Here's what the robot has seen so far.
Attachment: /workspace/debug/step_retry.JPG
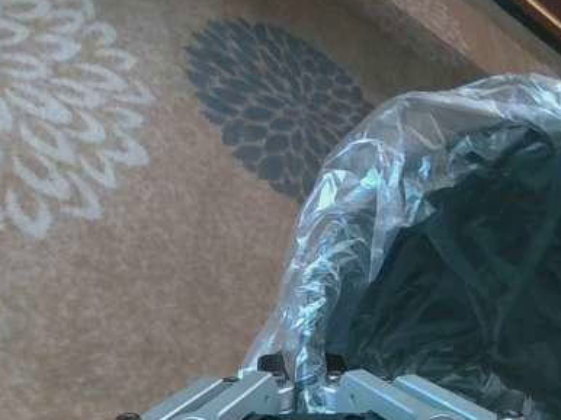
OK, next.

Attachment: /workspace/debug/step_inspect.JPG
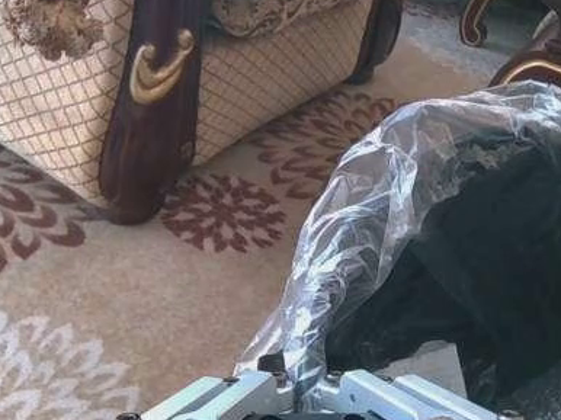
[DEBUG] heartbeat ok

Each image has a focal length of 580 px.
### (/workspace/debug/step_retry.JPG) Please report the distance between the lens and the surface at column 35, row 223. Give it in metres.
0.504

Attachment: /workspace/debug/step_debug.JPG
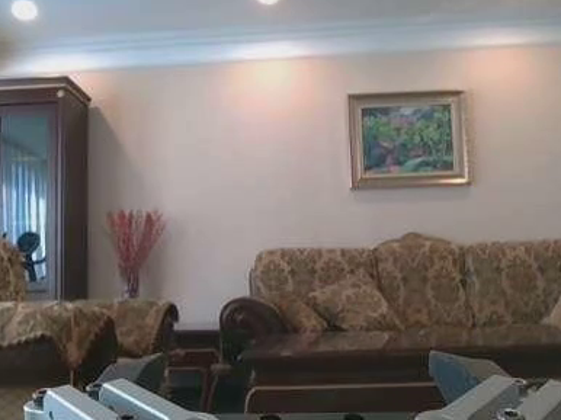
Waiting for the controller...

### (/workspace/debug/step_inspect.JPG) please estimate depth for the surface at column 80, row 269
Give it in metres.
0.829

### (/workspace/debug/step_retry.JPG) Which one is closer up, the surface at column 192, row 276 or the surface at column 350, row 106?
surface at column 192, row 276

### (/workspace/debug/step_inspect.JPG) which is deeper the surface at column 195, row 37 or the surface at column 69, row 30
surface at column 195, row 37

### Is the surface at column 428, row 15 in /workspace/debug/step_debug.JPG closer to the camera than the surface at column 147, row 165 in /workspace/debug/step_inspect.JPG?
no

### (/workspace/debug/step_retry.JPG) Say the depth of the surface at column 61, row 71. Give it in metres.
0.624

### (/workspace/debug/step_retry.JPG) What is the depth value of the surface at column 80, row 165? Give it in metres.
0.567

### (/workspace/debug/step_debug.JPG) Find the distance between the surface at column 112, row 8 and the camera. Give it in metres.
3.652

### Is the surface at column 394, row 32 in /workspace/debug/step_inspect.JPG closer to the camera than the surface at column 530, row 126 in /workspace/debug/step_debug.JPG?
yes

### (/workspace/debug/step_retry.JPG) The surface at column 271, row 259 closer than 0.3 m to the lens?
no

